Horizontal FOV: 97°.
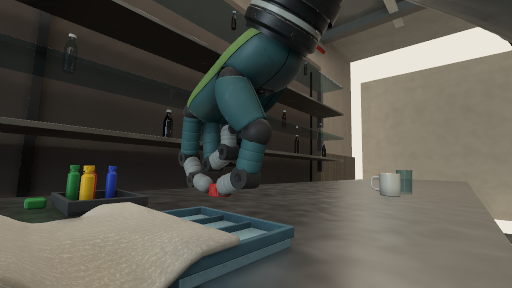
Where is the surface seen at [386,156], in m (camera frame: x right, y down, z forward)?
(4.589, 0.440, 8.059)

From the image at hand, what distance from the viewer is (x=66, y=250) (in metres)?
0.182

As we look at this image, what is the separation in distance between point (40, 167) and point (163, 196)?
123.0 centimetres

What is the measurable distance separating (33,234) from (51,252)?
52mm

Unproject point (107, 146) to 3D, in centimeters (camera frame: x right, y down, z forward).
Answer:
(-110.1, 1.9, 169.9)

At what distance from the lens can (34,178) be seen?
140.0 centimetres

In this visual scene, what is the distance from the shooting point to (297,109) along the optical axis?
3475mm

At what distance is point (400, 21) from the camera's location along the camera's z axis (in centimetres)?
488.5

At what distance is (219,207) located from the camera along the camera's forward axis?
576 millimetres

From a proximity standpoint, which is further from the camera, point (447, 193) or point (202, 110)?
point (447, 193)

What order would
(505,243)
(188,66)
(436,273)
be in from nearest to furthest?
(436,273)
(505,243)
(188,66)

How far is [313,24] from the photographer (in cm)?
15.3

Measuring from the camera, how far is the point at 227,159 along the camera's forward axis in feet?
0.644

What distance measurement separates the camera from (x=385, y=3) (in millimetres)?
4375

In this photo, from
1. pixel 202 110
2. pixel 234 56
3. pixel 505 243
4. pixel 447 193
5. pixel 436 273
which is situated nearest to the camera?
pixel 234 56

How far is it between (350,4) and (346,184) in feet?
14.974

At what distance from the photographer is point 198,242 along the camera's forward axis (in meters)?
0.196

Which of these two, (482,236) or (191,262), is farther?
(482,236)

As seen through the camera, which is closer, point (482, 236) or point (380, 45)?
point (482, 236)

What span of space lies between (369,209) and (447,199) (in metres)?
0.526

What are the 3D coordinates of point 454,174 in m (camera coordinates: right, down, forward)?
(5.905, 0.907, 6.818)

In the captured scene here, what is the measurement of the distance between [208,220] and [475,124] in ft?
29.494

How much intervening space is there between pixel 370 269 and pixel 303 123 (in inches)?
146.82
